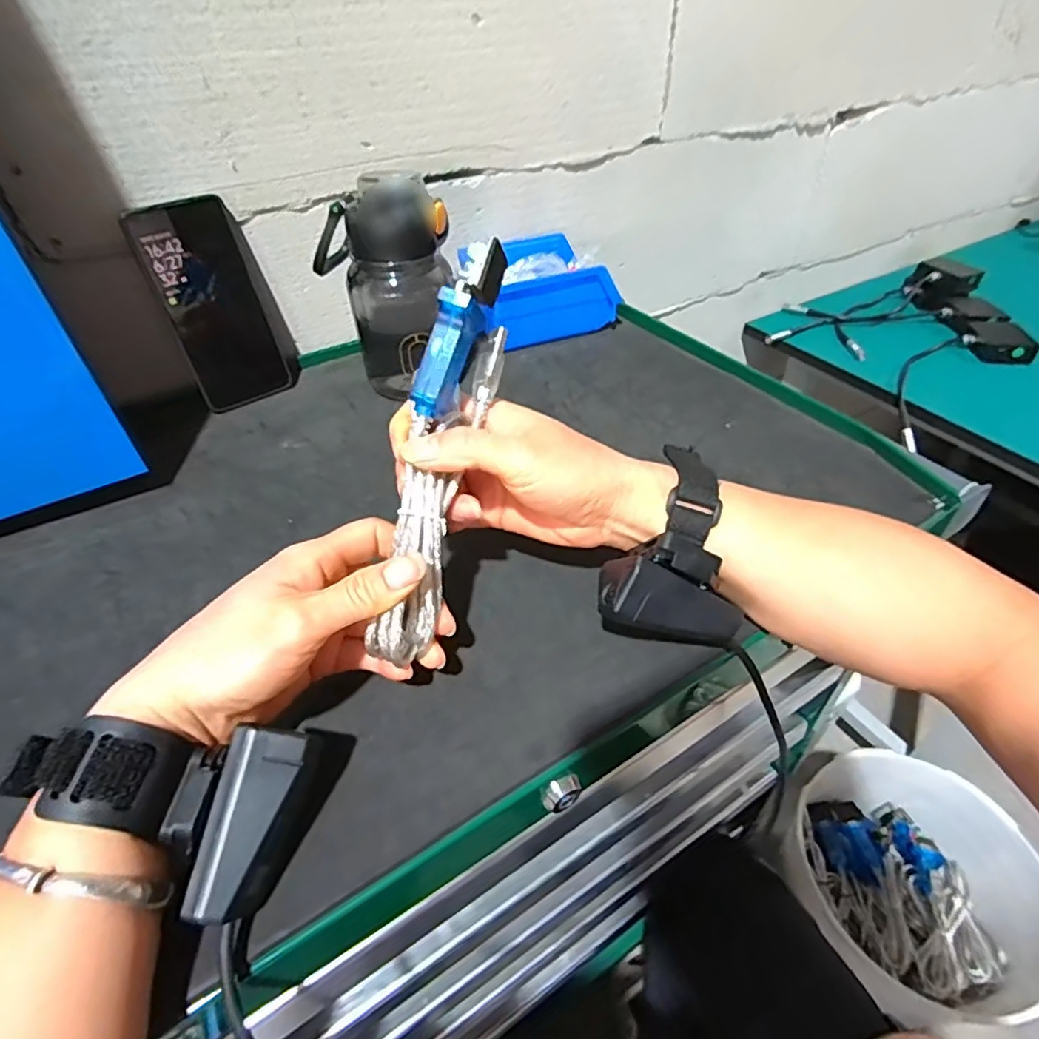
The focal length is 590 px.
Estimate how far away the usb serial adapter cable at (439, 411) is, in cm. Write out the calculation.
Edges: (493, 238), (385, 661)
Physical size ≈ 21.4 cm
Apparent size = √((493 - 385)² + (661 - 238)²) = 437 px
Distance = focal length · physical size / apparent size = 590 · 21.4 / 437 = 28.9 cm
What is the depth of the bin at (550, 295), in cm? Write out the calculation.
Edges: (496, 302), (621, 302)
Physical size ≈ 12.9 cm
Apparent size = 621 - 496 = 125 px
Distance = focal length · physical size / apparent size = 590 · 12.9 / 125 = 60.9 cm
